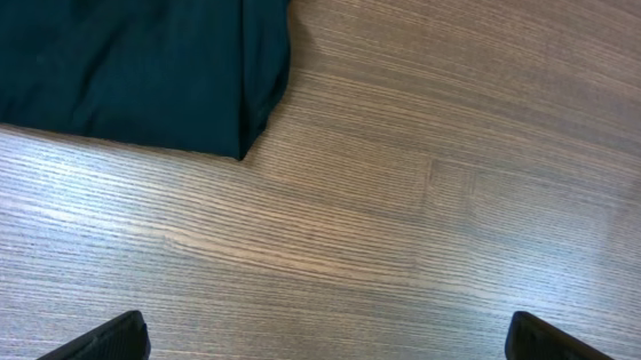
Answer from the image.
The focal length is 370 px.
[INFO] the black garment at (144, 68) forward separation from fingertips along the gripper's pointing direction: 0.13 m
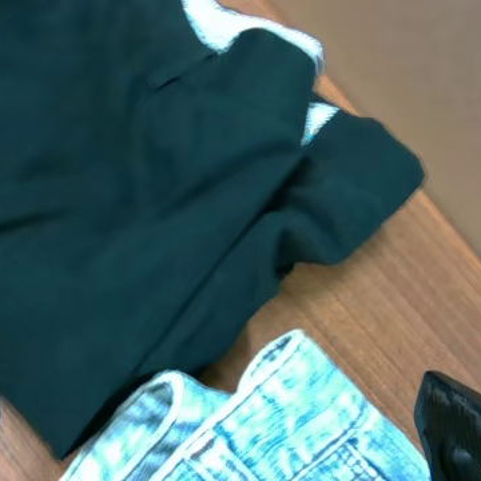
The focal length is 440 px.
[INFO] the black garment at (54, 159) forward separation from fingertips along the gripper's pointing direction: 0.12 m
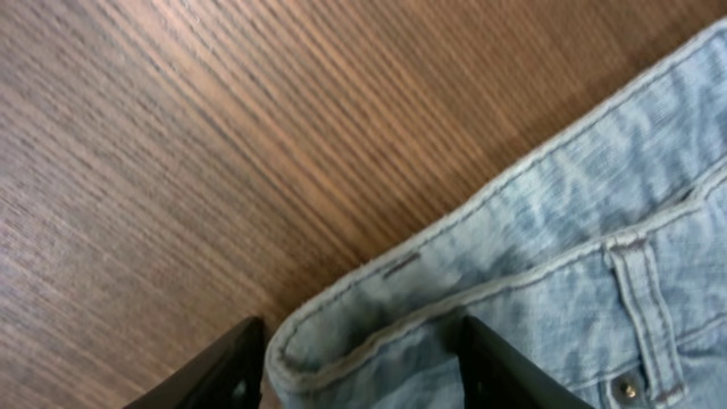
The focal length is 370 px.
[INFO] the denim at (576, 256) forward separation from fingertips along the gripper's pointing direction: 0.02 m
